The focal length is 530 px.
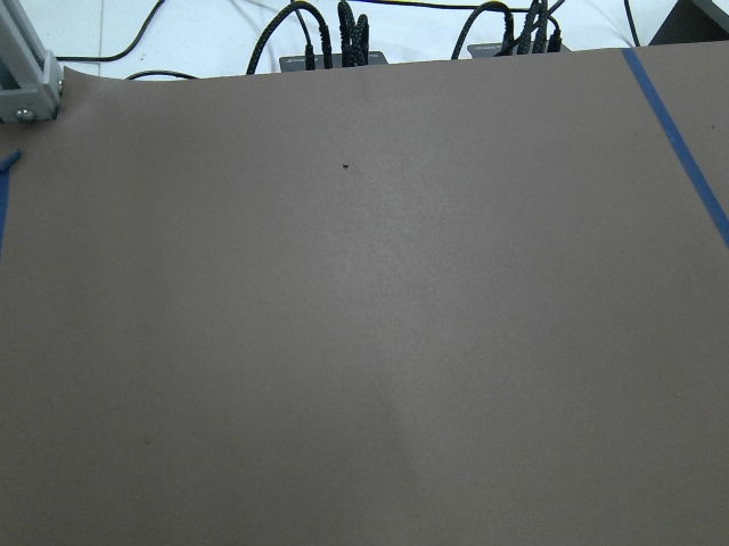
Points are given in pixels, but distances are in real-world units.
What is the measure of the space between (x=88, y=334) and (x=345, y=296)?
0.12 meters

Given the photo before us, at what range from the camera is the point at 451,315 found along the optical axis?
269mm

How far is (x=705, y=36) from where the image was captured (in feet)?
1.55

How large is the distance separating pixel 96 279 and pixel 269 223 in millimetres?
90

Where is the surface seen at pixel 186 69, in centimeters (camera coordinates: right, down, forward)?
(-16.3, -18.3, 47.9)

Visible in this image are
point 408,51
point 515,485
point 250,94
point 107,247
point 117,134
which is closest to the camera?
point 515,485

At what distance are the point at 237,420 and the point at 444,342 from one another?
105 millimetres

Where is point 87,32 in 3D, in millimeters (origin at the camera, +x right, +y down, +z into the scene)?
(-261, -224, 491)

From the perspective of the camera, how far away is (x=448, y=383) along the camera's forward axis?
0.25 m

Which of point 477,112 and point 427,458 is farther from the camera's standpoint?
point 477,112

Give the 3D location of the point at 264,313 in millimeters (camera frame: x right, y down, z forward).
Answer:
(-50, 21, 261)

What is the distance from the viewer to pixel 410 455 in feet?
0.77

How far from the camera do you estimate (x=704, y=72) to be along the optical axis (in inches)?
14.75

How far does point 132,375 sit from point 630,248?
27.0 centimetres

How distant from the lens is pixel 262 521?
219mm

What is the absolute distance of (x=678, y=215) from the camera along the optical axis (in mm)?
312

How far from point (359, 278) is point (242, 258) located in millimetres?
62

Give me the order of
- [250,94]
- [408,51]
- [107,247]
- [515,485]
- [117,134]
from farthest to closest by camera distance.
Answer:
[408,51] → [250,94] → [117,134] → [107,247] → [515,485]

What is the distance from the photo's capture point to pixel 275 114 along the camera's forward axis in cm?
32.1

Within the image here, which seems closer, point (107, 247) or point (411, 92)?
point (107, 247)

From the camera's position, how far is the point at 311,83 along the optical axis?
335 millimetres

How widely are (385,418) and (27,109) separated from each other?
0.831 ft

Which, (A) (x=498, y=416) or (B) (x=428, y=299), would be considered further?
(B) (x=428, y=299)
